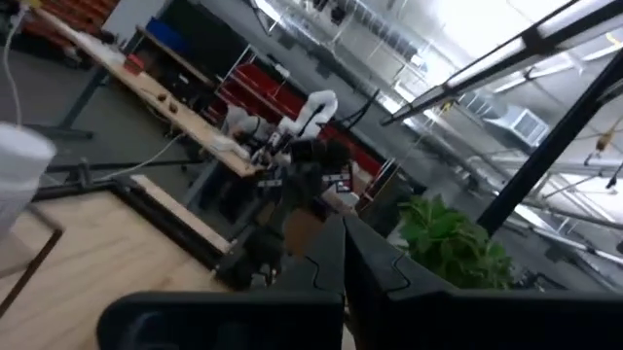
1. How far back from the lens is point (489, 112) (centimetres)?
360.9 centimetres
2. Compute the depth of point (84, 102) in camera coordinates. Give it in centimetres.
249.1 centimetres
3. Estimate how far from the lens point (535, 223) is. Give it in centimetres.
428.7 centimetres
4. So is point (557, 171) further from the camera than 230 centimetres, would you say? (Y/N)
Y
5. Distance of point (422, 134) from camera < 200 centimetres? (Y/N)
N
